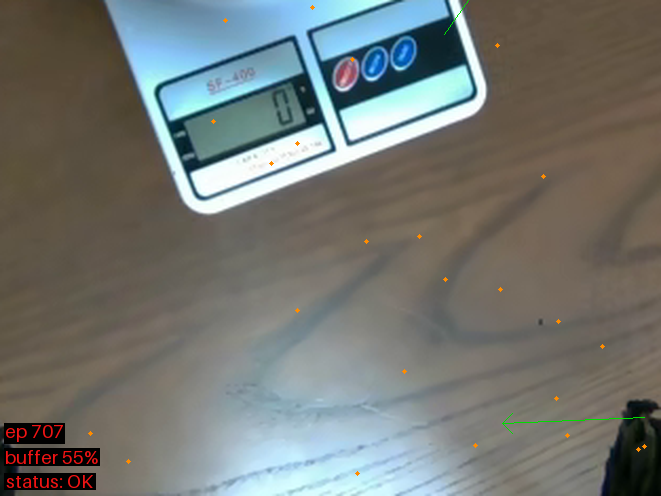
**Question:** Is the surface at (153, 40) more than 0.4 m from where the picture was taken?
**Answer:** No

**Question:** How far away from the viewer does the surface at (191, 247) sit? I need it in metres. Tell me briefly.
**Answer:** Estimated at 0.323 m.

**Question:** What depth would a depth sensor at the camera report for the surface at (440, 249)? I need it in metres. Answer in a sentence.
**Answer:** That's 0.338 m.

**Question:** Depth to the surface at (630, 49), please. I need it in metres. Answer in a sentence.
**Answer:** It's 0.347 m away.

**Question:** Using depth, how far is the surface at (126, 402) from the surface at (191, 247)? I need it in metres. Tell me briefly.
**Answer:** About 0.078 m.

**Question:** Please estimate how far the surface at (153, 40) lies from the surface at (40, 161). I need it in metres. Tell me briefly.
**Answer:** Somewhere around 0.078 m.

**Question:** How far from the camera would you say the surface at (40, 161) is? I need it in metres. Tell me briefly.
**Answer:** About 0.313 m from the camera.

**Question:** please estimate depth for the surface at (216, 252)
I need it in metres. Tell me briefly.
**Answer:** Approximately 0.324 m.

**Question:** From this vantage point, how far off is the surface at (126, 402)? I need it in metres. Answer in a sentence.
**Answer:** Its depth is about 0.321 m.

